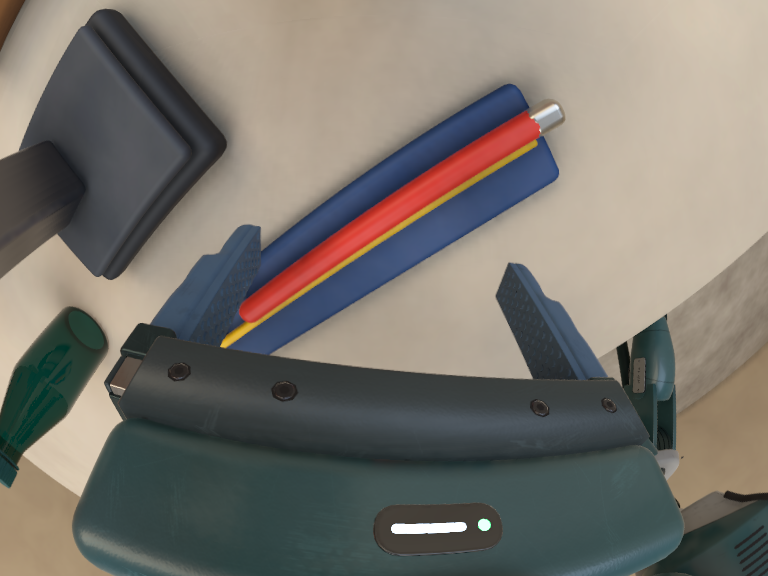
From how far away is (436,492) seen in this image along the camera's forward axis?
4.6 centimetres

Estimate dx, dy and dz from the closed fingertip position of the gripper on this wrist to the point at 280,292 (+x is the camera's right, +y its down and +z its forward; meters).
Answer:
(-0.057, 0.014, 0.032)

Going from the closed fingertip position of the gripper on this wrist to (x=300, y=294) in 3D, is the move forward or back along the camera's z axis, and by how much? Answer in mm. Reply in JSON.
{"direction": "forward", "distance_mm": 43}

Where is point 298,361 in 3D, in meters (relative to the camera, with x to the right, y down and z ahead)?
(-0.016, 0.014, 0.065)

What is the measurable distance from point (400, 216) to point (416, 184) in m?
0.02

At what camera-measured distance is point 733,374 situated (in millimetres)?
1689

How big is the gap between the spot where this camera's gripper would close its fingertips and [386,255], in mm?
38

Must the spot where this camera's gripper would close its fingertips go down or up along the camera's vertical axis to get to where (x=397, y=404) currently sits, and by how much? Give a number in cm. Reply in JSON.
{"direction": "down", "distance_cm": 3.2}

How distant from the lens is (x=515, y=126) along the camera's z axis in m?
0.14

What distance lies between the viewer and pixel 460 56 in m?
0.14

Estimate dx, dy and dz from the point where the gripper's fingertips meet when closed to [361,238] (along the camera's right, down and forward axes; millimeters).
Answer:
(-12, -13, 16)

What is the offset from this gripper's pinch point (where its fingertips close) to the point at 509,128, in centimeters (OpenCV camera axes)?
(5.7, -6.2, -1.2)

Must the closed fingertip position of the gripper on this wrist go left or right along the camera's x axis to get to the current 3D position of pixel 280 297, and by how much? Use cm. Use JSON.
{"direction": "left", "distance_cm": 5.8}

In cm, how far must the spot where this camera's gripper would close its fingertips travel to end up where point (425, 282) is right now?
6.7

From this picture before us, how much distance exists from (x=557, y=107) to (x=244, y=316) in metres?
0.20

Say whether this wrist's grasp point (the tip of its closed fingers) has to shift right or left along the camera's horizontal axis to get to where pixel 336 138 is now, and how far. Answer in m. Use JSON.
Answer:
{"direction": "left", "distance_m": 0.025}

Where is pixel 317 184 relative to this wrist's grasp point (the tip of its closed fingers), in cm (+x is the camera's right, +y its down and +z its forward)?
(-3.6, -4.4, 2.6)

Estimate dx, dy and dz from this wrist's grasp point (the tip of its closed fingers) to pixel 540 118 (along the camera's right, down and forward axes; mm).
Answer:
(71, -67, -17)

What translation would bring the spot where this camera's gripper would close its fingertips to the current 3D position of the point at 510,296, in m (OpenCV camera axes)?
(0.055, 0.015, -0.005)
